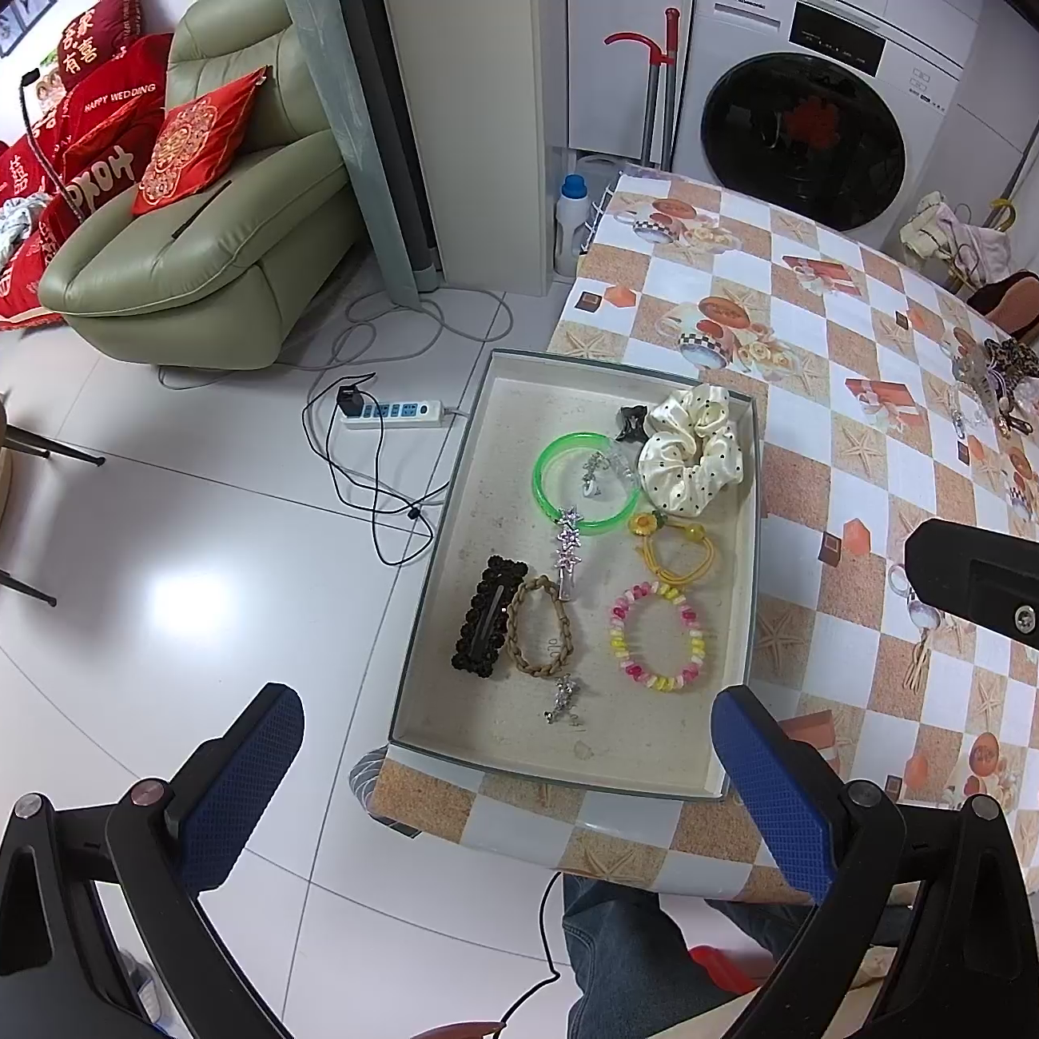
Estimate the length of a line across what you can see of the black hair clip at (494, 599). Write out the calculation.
Physical size ≈ 7.9 cm
Endpoints: (470, 672), (508, 559)
Size in pixels = sqrt((508 - 470)^2 + (672 - 559)^2) = 119 px
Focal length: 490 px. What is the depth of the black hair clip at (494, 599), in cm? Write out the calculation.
Depth = focal length * physical size / size in pixels = 490 * 7.9 / 119 = 32.5 cm
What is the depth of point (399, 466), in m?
1.00
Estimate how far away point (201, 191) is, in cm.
73.4
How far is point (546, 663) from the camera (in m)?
0.31
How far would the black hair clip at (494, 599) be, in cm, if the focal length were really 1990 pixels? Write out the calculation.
Depth = focal length * physical size / size in pixels = 1990 * 7.9 / 119 = 132.1 cm
